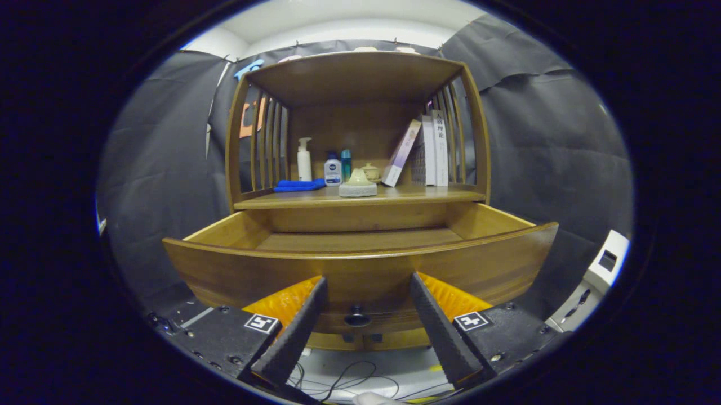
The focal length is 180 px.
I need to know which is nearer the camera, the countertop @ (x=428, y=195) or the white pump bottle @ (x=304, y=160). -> the countertop
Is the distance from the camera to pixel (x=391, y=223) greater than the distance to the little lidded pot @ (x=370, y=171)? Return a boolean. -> false
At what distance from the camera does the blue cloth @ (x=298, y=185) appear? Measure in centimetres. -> 50.2 centimetres
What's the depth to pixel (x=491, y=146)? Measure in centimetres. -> 73.8 centimetres
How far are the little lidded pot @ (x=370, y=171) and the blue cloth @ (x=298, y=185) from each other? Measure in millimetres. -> 228 millimetres
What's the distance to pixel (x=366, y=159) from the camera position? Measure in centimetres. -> 63.5 centimetres
